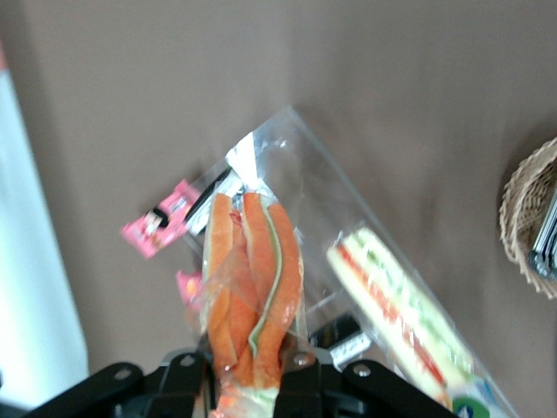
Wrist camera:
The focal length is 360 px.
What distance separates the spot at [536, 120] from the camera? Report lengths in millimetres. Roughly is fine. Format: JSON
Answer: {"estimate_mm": 440}
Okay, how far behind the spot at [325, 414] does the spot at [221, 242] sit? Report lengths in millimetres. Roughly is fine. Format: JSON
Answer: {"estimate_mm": 80}
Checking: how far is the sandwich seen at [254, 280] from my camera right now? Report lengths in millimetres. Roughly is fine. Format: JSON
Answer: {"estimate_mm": 146}
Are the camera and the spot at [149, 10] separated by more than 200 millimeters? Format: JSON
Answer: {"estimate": true}
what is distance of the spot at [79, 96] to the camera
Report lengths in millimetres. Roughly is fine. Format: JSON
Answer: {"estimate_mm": 483}
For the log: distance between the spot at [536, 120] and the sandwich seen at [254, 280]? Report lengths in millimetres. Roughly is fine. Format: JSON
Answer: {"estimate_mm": 466}
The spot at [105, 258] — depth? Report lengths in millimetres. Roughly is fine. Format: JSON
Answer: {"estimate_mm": 551}
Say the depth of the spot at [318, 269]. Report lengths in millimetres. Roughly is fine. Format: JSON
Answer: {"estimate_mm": 520}
